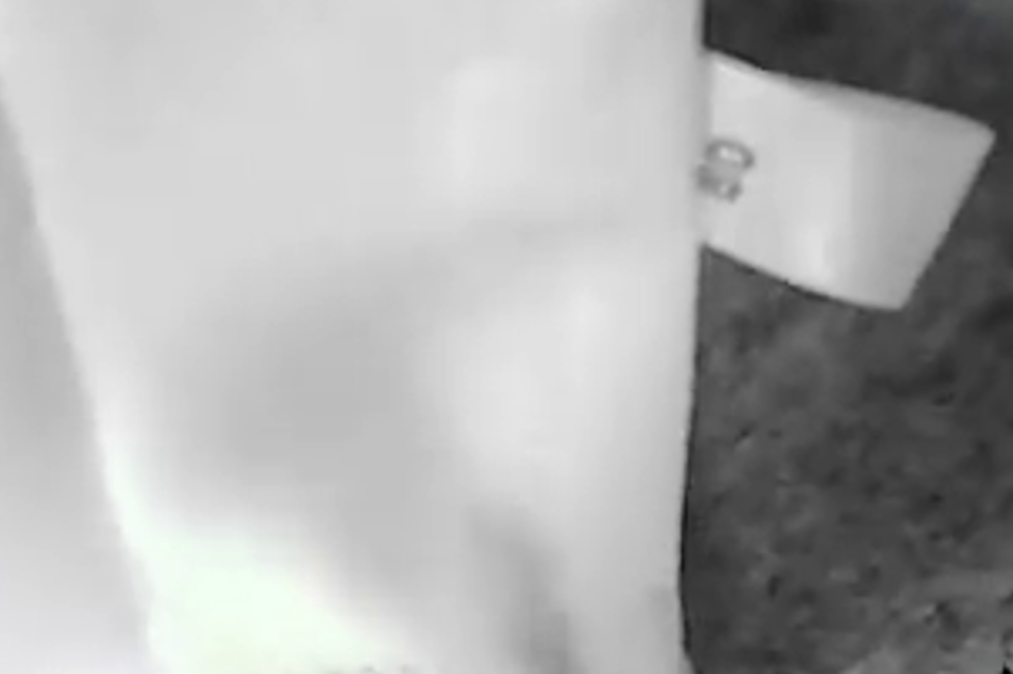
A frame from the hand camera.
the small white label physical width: 1.9 cm.
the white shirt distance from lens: 10.4 cm.
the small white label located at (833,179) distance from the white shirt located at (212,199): 4.3 cm.
